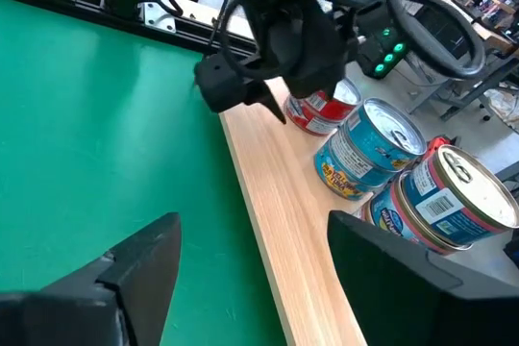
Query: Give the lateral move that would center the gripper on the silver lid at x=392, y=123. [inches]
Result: It's 7.0 in to the right.
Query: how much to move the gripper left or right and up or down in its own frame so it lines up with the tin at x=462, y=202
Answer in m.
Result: Go 0.179 m to the right and 0.053 m down.
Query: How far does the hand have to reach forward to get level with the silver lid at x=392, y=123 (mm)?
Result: The silver lid at x=392, y=123: 252 mm.
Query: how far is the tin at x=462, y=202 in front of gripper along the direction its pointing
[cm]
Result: Close to 12.8 cm.
